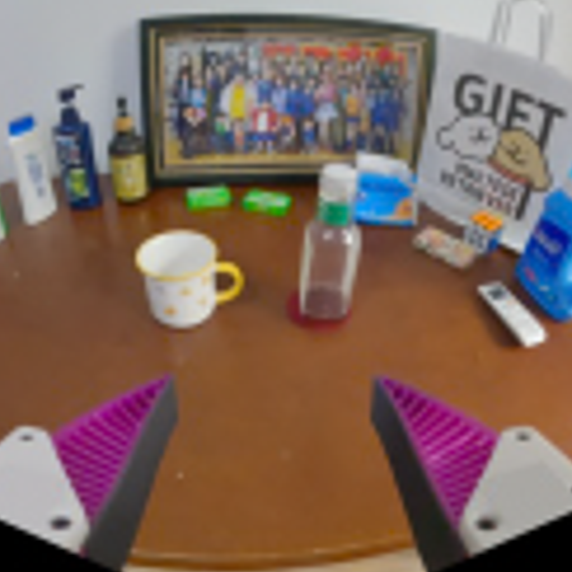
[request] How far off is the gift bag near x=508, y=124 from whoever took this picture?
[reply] around 58.3 cm
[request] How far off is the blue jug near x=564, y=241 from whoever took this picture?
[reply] around 50.0 cm
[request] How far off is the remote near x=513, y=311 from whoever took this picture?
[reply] around 53.1 cm
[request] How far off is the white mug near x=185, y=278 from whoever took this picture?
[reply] around 45.9 cm
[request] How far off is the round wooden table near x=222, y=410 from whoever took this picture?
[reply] around 42.7 cm
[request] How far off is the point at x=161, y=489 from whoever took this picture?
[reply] around 34.9 cm
